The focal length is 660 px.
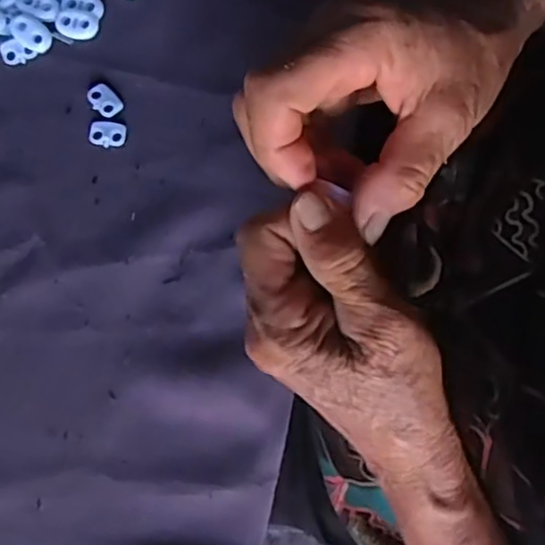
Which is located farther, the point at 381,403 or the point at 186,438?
the point at 186,438

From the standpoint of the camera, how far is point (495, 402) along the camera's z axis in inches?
10.12

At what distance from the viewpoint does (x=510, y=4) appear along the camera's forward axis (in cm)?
24.1

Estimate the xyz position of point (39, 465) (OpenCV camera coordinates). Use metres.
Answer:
(-0.109, 0.090, 0.326)

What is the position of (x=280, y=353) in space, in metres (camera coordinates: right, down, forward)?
(0.003, 0.027, 0.231)

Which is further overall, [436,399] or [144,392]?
[144,392]

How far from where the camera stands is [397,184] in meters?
0.230

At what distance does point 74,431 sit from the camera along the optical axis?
1.070 feet

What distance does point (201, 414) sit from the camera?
0.324 meters

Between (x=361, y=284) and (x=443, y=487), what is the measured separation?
86 millimetres

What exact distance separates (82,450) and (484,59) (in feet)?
0.821

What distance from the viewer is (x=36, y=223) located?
33.7 cm

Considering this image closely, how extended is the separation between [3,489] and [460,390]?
0.217 metres

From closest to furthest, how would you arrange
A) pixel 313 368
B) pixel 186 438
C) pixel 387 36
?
pixel 387 36 → pixel 313 368 → pixel 186 438

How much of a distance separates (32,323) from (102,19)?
16.2 cm

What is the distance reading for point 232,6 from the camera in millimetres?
343

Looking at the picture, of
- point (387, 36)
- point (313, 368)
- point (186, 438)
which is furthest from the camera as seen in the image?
point (186, 438)

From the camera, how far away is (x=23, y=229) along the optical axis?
337mm

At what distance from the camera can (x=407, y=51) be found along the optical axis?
21.4 centimetres

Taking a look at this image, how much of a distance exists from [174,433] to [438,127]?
19.0cm

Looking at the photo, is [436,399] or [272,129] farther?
[436,399]

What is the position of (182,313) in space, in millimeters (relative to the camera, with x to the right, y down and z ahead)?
(-44, 19, 331)

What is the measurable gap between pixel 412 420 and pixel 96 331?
0.551 feet
